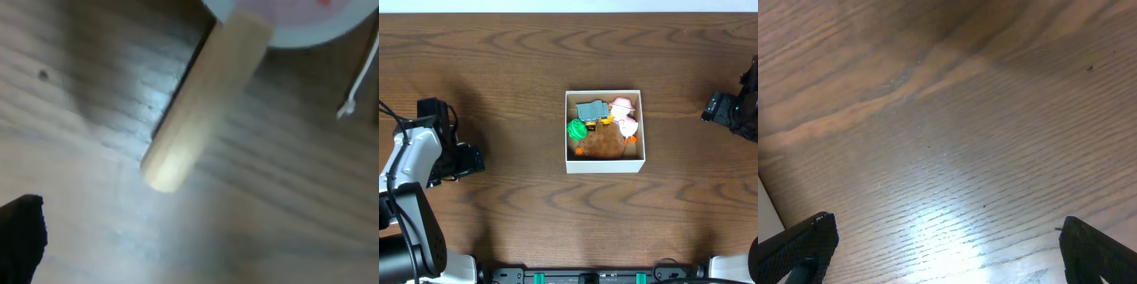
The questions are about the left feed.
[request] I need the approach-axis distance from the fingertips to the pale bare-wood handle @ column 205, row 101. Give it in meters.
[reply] 0.012
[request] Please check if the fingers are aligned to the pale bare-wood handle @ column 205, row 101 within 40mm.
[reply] Yes
